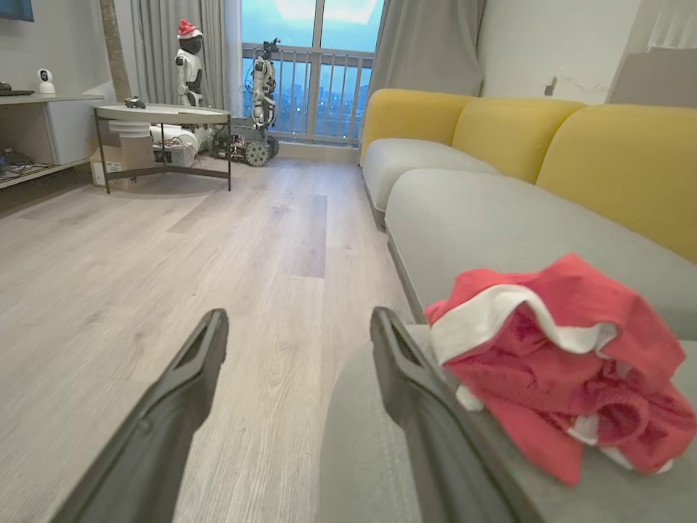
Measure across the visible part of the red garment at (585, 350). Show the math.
True size ≈ 13.9 cm
Edge pixels: (502, 426), (642, 299)
Size in the image = √((642 − 502)² + (426 − 299)²) = 189 px
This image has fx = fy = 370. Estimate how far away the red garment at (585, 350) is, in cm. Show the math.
Distance = focal length × true size / size in the image = 370 × 13.9 / 189 = 27.2 cm
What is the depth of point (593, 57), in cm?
170.0
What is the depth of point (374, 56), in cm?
332.3
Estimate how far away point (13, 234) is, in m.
1.547
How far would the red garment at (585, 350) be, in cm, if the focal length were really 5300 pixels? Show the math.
Distance = focal length × true size / size in the image = 5300 × 13.9 / 189 = 389.8 cm
